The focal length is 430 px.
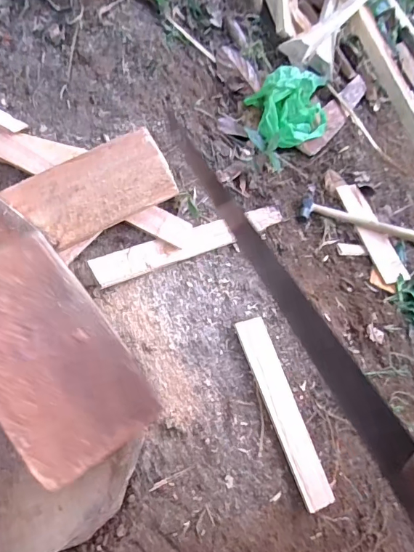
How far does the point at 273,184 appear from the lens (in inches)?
30.18

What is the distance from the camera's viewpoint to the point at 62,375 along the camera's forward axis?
13.67 inches

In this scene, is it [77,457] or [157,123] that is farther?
[157,123]

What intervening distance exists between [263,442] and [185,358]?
0.143 m

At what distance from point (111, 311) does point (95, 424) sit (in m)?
0.199

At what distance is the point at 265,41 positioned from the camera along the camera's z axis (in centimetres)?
89.4

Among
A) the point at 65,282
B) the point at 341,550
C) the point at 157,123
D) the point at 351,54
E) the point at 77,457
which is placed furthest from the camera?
the point at 351,54

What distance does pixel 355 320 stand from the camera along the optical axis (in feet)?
2.263

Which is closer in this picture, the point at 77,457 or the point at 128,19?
the point at 77,457

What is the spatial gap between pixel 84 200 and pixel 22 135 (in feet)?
0.435

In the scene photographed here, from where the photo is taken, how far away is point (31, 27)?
620mm

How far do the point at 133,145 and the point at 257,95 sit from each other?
37.0 centimetres

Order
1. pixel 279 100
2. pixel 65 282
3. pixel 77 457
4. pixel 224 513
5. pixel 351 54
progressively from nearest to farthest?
pixel 77 457
pixel 65 282
pixel 224 513
pixel 279 100
pixel 351 54

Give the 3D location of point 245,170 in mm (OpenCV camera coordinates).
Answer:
(64, -178, 726)

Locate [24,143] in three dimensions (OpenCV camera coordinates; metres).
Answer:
(-0.237, -0.172, 0.559)

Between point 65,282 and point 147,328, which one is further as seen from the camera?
point 147,328

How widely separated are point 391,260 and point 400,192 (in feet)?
0.659

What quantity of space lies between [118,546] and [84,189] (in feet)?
1.353

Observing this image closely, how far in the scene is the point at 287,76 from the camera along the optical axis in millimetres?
782

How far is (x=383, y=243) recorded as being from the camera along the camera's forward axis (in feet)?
2.541

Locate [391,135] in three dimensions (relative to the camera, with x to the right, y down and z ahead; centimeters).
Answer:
(41.4, -31.5, 96.6)

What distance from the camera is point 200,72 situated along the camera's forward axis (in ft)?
2.622

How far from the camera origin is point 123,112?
0.637 m
